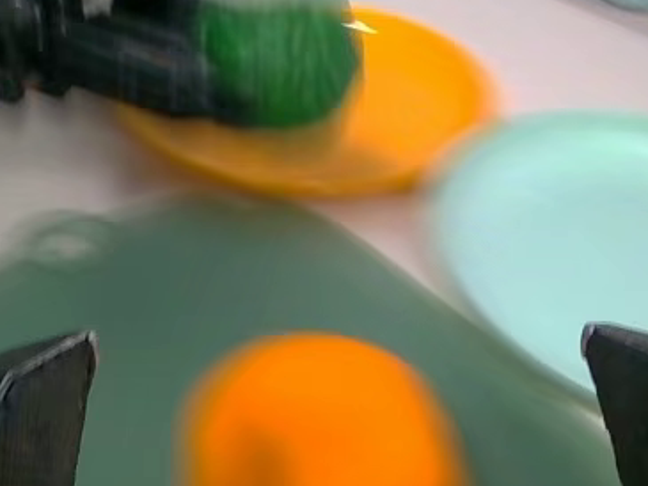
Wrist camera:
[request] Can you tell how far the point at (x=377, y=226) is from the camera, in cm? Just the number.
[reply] 31.8
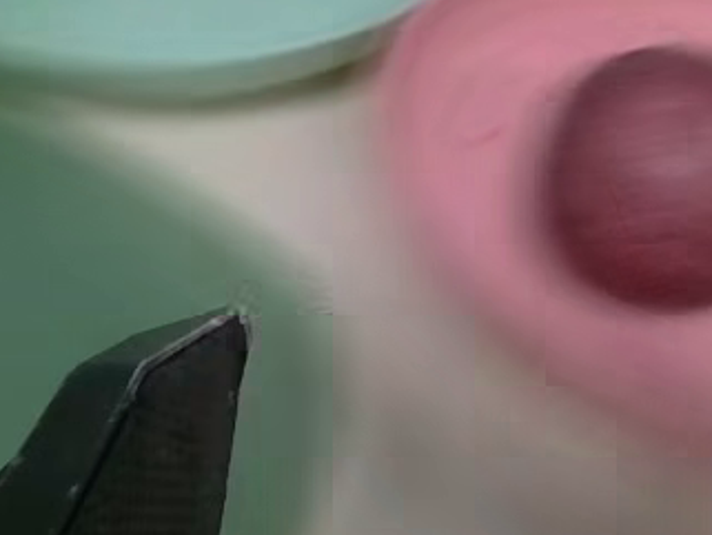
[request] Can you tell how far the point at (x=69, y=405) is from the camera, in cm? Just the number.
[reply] 7.5
